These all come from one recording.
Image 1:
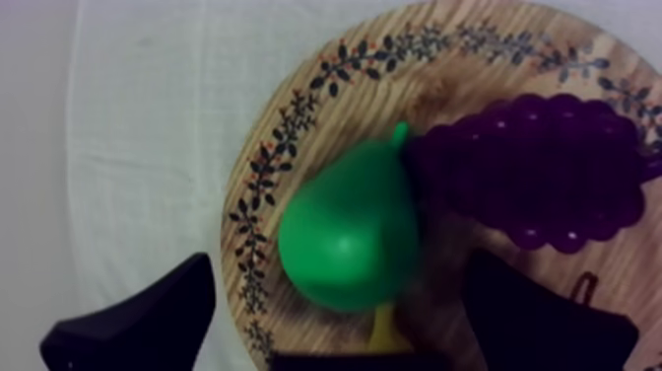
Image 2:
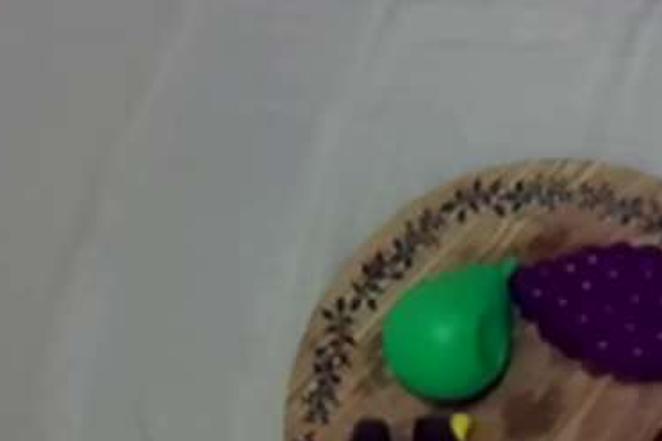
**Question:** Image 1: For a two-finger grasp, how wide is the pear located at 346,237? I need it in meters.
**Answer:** 0.066 meters

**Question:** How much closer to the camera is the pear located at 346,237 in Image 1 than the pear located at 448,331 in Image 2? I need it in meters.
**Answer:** 0.199 meters

